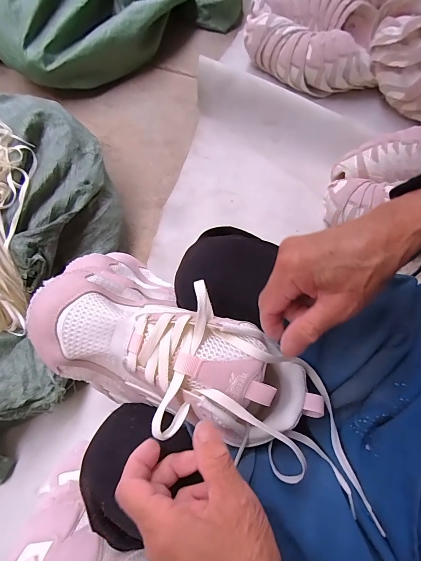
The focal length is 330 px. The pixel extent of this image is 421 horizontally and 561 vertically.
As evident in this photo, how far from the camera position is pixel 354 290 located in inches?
8.68

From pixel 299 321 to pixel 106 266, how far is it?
0.254 metres

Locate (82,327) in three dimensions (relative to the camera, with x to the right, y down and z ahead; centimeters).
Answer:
(-9.8, 3.9, 26.0)

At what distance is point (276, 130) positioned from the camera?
96.1cm

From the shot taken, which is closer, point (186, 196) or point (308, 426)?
point (308, 426)

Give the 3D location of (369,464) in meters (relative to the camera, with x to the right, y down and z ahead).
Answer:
(0.148, 0.172, 0.286)

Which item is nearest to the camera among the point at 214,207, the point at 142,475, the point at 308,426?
the point at 142,475

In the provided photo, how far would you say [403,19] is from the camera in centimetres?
95.7

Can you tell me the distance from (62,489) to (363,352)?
0.388 meters

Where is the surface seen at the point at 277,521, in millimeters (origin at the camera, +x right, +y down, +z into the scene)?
(54, 193, 245)

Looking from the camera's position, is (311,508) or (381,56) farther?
(381,56)

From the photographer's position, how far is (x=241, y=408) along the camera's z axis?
243mm

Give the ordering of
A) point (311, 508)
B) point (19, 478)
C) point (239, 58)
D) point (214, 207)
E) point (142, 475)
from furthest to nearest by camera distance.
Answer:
1. point (239, 58)
2. point (214, 207)
3. point (19, 478)
4. point (311, 508)
5. point (142, 475)

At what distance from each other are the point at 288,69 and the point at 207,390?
3.561ft

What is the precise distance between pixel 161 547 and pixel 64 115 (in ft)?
2.751

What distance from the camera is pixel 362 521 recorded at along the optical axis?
260 millimetres

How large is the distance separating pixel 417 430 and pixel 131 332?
258 millimetres

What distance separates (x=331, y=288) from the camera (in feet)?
0.740

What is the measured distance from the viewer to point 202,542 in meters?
0.171

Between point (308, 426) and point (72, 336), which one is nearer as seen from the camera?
point (72, 336)

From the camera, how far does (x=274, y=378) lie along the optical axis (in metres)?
0.304

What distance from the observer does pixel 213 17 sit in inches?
47.65

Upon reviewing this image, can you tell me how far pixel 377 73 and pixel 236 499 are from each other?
3.933 ft
